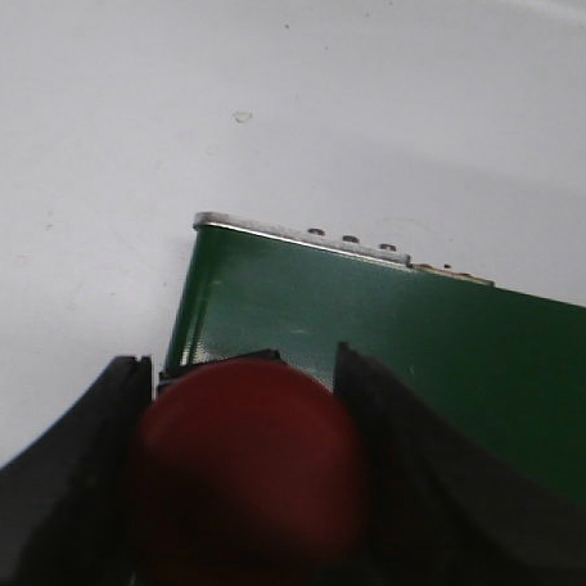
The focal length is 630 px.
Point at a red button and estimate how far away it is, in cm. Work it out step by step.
Position in the image: (246, 468)
Edges: (127, 474), (366, 474)
Size in the image = 366 - 127 = 239 px
Actual size ~ 3.8 cm
Depth = focal length * actual size / size in the image = 630 * 3.8 / 239 = 10.0 cm
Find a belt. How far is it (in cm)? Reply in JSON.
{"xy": [445, 361], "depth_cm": 22.8}
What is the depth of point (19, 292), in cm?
29.1
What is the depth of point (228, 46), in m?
0.325
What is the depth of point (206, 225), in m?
0.234
